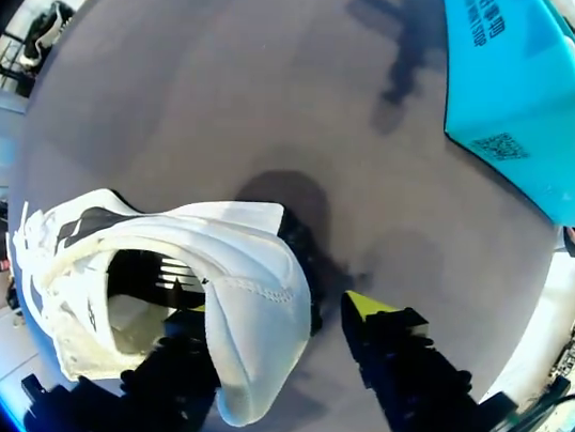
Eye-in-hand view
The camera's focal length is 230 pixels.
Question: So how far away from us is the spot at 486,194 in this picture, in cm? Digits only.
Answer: 15.7

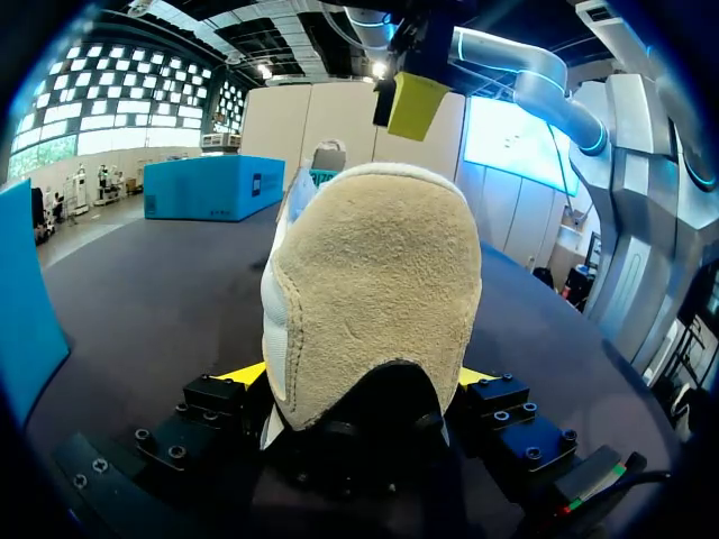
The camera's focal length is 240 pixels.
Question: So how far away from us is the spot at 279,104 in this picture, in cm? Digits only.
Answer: 203.1

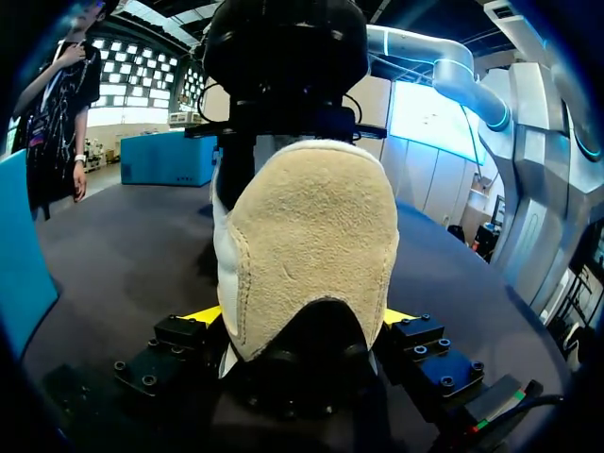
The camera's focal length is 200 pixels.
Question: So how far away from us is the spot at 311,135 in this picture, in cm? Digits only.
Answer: 11.1

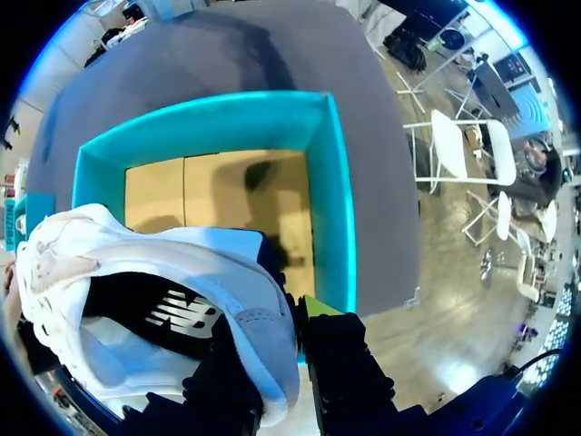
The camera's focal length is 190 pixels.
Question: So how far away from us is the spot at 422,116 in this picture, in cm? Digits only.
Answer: 124.0

